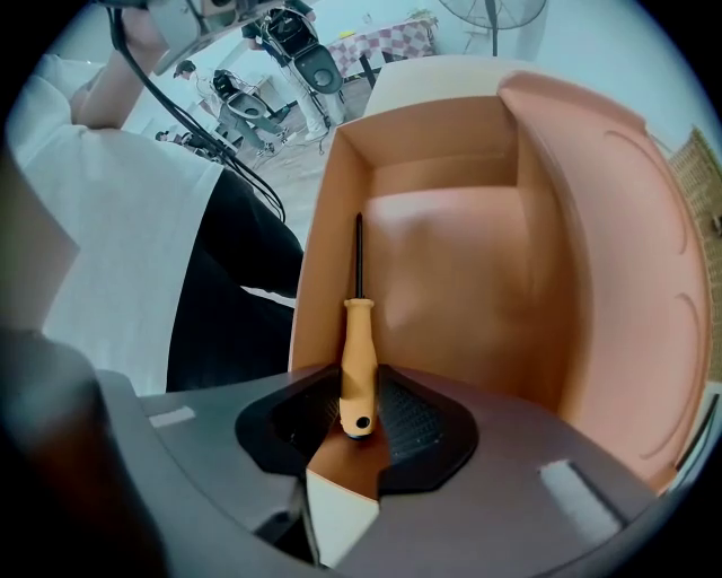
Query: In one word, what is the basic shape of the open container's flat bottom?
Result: Rectangular
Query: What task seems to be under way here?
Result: The gripper seems to be putting a screwdriver into a box or taking it out.
Query: From where this photo was taken, how far away is point x=395, y=266, in millimetres? Roughly is fine. Answer in JSON.
Result: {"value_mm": 129}
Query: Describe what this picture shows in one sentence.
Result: A gripper's black fingers are around the yellow-orange handle of a screwdriver over an open orange box, with a person in a white top and black trousers beside it and other people in the background.
